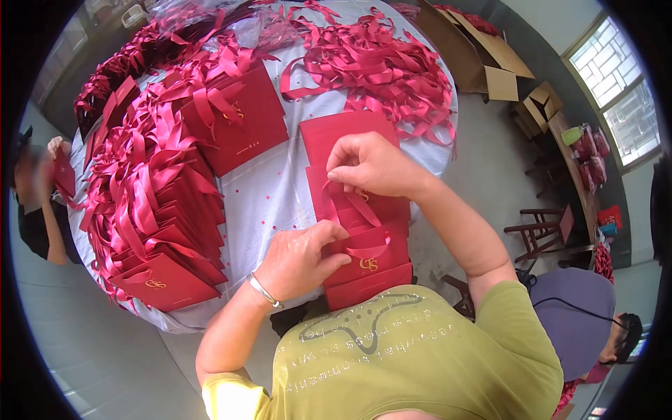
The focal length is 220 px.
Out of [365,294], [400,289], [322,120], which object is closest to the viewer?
[400,289]

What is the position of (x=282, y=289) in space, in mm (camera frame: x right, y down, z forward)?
(-63, 83, 216)

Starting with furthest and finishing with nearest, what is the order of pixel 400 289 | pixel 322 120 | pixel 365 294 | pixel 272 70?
pixel 272 70, pixel 322 120, pixel 365 294, pixel 400 289

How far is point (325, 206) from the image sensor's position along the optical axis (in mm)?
287

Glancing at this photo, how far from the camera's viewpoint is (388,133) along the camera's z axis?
1.046 ft

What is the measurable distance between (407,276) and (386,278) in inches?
1.48

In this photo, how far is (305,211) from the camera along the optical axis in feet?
1.08

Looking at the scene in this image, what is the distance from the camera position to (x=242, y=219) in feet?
1.00

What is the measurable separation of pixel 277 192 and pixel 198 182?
12.3 centimetres

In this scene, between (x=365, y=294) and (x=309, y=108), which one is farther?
(x=309, y=108)

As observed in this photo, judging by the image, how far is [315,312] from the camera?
40.5 centimetres

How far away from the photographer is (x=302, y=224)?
0.32 m

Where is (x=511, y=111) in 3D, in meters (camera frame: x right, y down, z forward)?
(1.805, -1.073, 1.555)

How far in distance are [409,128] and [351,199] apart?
0.701 feet

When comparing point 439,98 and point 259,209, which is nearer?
point 259,209

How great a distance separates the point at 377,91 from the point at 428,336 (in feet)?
1.37

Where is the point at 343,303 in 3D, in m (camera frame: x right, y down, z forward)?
(0.004, 0.135, 0.300)

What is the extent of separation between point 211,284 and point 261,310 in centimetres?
10.5

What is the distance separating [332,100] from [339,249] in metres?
0.29

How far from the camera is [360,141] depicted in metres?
0.24

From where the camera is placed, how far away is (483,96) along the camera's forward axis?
1730 mm

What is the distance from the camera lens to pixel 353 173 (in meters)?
0.25

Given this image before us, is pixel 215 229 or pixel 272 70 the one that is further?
pixel 272 70
